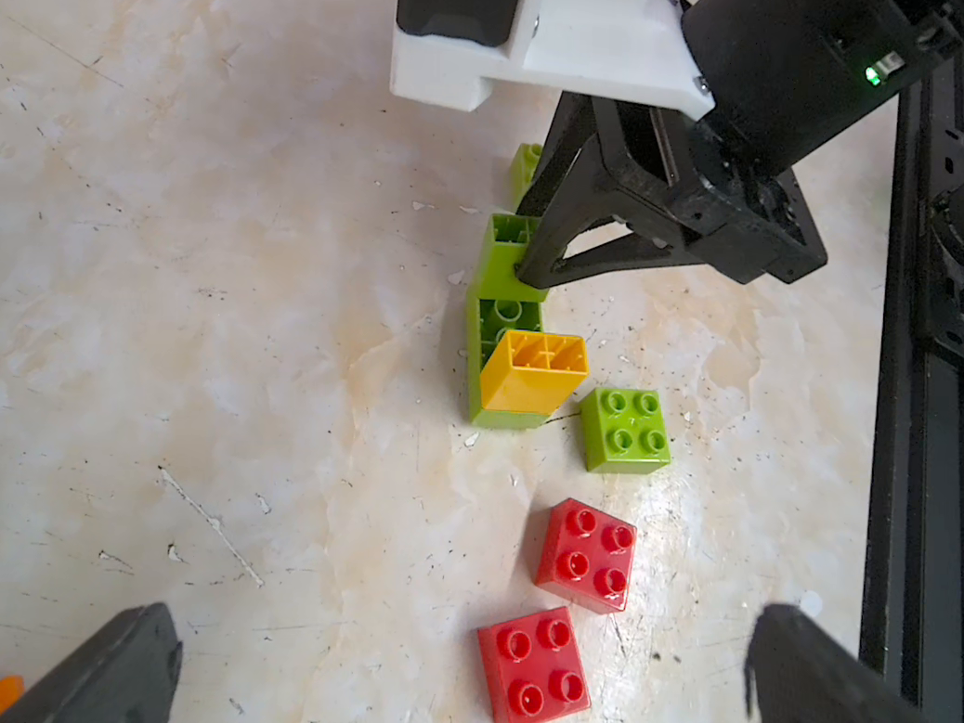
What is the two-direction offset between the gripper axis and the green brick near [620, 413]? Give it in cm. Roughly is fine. 8 centimeters right, 8 centimeters down
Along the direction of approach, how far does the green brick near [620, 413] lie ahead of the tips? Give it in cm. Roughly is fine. about 16 centimeters
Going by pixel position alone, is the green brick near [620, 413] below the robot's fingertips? no
